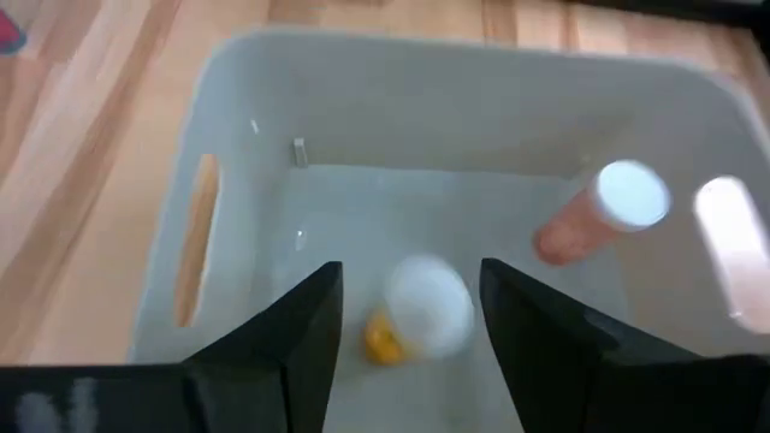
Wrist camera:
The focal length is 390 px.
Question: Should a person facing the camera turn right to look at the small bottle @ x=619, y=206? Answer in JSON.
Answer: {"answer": "no"}

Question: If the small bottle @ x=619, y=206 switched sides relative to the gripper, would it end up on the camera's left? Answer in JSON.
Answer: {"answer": "yes"}

